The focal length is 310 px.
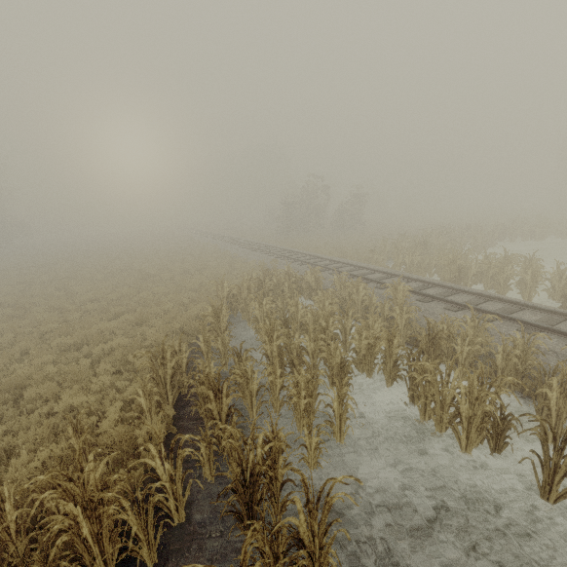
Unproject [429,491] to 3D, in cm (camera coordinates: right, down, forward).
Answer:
(258, 368, 547)

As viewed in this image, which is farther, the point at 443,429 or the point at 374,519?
the point at 443,429

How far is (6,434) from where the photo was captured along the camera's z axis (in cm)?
756

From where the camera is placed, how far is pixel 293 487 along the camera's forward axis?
18.6 ft

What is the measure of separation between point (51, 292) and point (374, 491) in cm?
2203

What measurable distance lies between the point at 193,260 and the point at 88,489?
2398cm

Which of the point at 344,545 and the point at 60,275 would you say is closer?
the point at 344,545

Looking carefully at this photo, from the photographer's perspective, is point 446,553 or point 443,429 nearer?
point 446,553

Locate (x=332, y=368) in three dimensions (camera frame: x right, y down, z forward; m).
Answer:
(1.33, 2.28, 8.33)

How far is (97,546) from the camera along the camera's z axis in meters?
4.21

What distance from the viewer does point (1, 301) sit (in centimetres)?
1854

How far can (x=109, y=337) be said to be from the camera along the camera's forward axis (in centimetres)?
1207

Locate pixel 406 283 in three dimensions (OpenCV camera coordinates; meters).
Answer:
(5.94, -0.02, 14.95)

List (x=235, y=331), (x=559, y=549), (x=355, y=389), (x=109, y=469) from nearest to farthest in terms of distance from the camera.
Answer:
(x=559, y=549) → (x=109, y=469) → (x=355, y=389) → (x=235, y=331)

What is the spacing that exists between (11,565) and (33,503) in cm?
163

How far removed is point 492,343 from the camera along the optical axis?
853cm

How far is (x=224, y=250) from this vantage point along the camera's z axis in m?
31.1

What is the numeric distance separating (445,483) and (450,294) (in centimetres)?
877

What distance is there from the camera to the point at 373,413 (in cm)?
749

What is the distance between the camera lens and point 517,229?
26.0 metres

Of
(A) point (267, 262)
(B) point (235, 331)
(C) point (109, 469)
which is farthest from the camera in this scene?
(A) point (267, 262)

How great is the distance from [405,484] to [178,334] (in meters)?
9.66
